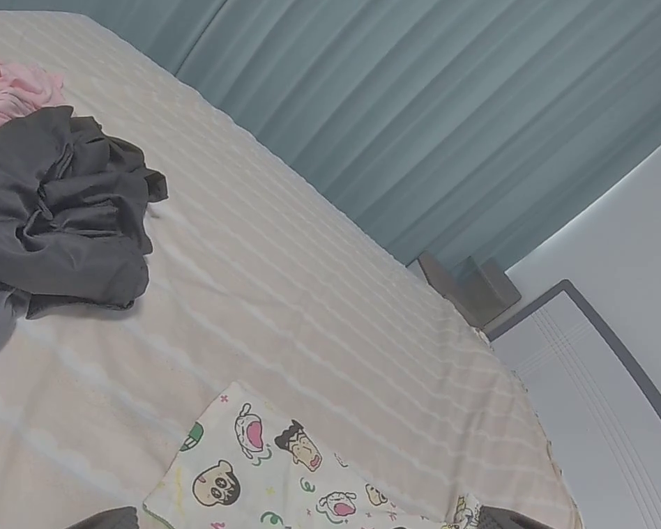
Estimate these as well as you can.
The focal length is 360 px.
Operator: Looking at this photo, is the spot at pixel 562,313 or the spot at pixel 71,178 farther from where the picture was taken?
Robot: spot at pixel 562,313
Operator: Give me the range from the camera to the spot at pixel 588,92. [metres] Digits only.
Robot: 1.306
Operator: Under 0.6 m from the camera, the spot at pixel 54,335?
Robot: Yes
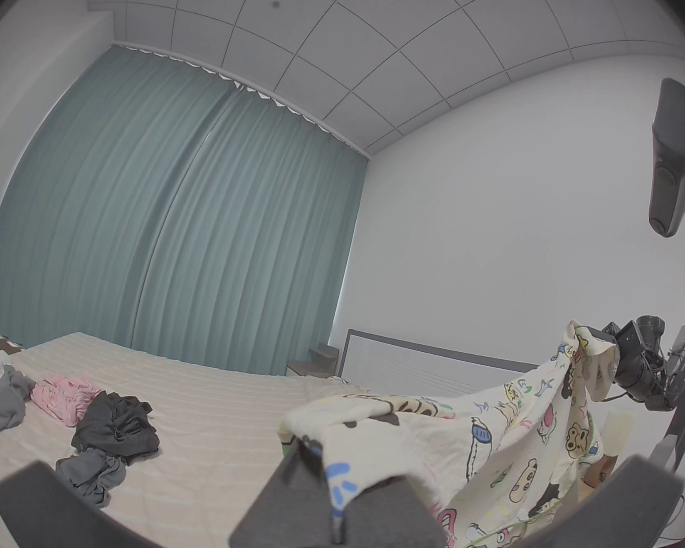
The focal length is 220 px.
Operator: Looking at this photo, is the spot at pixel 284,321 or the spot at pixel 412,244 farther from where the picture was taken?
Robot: spot at pixel 284,321
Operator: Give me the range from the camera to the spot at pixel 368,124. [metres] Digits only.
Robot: 2.047
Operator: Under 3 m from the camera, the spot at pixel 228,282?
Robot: Yes
